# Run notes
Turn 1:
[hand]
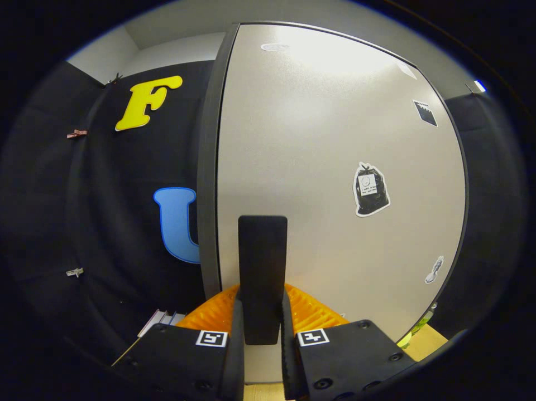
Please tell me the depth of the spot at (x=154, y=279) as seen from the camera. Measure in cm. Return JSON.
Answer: {"value_cm": 52.3}
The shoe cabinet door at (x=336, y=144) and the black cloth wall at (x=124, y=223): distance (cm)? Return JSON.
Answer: {"value_cm": 69.9}
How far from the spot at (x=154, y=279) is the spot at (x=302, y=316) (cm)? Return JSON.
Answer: {"value_cm": 67.0}
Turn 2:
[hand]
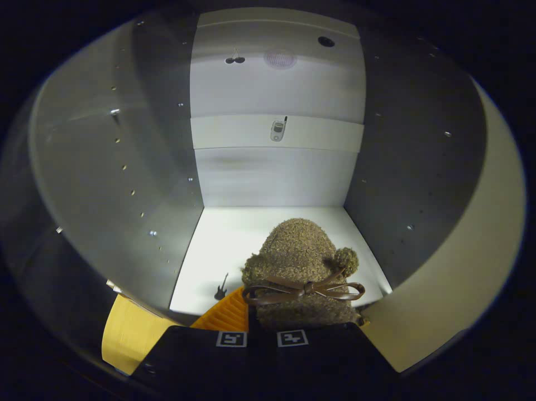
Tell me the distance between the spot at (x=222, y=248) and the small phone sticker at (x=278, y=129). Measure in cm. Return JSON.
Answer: {"value_cm": 26.5}
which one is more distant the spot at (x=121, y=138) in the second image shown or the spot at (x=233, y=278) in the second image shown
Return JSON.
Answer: {"value": "spot at (x=233, y=278) in the second image shown"}
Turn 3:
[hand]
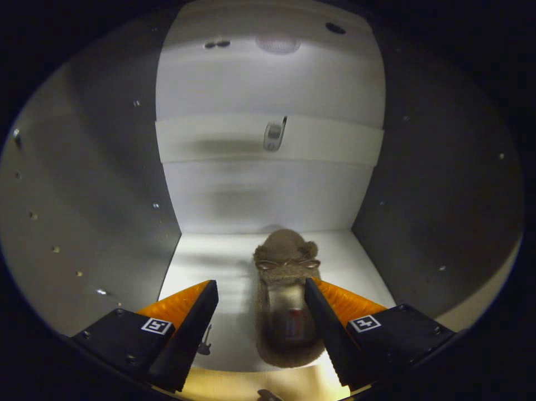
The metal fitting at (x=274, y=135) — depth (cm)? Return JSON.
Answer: {"value_cm": 22.9}
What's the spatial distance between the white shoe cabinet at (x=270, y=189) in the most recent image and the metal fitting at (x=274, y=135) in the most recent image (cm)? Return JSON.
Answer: {"value_cm": 9.2}
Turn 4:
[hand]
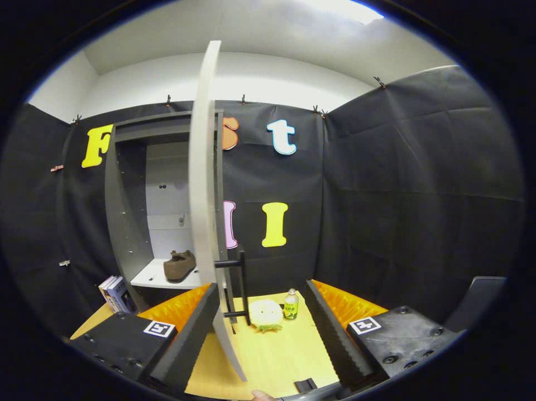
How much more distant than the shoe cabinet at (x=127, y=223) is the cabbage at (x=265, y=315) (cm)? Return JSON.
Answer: {"value_cm": 10.7}
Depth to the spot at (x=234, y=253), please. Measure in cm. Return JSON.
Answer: {"value_cm": 97.7}
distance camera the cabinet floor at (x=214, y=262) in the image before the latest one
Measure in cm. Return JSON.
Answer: {"value_cm": 25.6}
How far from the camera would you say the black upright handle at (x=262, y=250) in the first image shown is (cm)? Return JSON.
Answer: {"value_cm": 10.8}
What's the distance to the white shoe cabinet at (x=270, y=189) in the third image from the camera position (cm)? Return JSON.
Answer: {"value_cm": 27.4}
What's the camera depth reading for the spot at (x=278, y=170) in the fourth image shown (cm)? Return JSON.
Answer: {"value_cm": 103.2}
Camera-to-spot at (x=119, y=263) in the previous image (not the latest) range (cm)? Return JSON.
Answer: {"value_cm": 12.9}
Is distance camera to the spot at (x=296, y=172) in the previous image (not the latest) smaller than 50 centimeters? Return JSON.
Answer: {"value": true}
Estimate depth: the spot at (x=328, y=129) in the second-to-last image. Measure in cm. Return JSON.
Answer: {"value_cm": 22.6}
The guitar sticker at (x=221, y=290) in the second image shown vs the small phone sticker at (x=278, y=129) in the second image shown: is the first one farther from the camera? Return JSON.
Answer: {"value": false}
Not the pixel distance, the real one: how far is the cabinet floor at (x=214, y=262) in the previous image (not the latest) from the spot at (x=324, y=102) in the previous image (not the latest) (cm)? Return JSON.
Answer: {"value_cm": 30.7}
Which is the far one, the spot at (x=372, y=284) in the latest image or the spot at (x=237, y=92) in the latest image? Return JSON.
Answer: {"value": "spot at (x=237, y=92) in the latest image"}
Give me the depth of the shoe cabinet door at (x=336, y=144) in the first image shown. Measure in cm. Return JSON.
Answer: {"value_cm": 15.4}
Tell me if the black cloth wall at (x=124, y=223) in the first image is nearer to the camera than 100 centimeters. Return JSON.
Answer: {"value": true}
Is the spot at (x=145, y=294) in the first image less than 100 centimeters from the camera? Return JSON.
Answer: {"value": true}
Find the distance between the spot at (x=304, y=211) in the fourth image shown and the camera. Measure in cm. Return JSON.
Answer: {"value_cm": 107.8}
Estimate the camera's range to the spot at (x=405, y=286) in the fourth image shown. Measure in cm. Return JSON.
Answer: {"value_cm": 53.6}
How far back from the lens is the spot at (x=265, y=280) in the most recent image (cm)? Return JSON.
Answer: {"value_cm": 102.6}
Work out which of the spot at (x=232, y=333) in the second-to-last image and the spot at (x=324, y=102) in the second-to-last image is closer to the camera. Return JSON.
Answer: {"value": "spot at (x=232, y=333) in the second-to-last image"}
